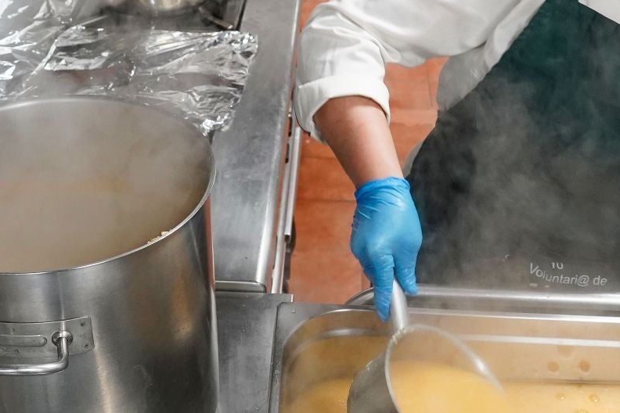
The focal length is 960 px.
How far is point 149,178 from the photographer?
112cm

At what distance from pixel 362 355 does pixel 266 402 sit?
0.45ft

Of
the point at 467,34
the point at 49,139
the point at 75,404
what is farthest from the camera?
the point at 467,34

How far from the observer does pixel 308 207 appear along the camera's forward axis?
3.27m

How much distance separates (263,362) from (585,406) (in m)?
0.40

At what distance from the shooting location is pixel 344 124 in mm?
1399

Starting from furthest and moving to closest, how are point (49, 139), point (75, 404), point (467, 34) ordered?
point (467, 34) > point (49, 139) > point (75, 404)

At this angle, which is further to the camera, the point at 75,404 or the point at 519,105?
the point at 519,105

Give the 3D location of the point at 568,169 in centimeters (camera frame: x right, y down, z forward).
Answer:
(44, -7, 166)

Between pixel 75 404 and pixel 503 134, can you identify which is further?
pixel 503 134

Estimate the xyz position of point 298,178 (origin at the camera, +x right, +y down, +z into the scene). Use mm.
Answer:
(-42, -102, 3436)

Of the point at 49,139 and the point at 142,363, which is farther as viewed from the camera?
the point at 49,139

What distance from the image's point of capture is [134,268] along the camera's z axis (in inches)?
33.5

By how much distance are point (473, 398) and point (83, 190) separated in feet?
1.73

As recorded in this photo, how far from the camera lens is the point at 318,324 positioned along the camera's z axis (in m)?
1.15

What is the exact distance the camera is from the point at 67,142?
1126mm

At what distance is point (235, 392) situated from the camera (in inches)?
45.6

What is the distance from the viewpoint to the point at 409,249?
4.02 ft

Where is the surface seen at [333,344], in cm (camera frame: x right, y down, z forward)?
(3, 16, 118)

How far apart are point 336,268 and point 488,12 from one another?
1.50 meters

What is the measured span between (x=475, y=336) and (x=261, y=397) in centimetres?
27

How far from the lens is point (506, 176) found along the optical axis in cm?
172

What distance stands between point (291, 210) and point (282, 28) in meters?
0.38
